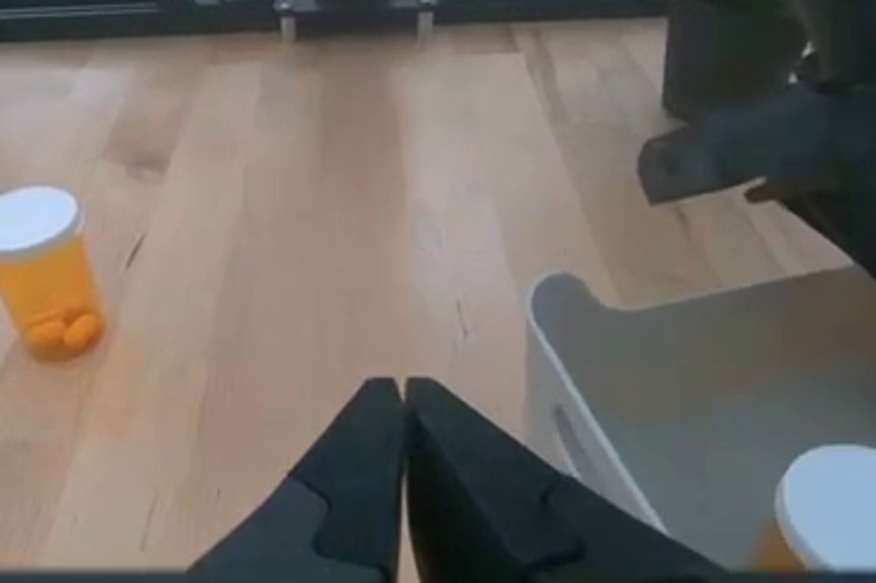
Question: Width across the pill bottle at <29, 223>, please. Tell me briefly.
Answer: Edge to edge, the pill bottle at <29, 223> spans 0.040 m.

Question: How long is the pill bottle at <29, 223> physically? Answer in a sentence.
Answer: The length of the pill bottle at <29, 223> is about 0.074 m.

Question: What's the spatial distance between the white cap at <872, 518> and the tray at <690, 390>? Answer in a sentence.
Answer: Measured in 3D, the distance from the white cap at <872, 518> to the tray at <690, 390> is 0.118 m.

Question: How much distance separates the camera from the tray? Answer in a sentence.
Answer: Seen from the camera, the tray lies at a depth of 0.304 m.

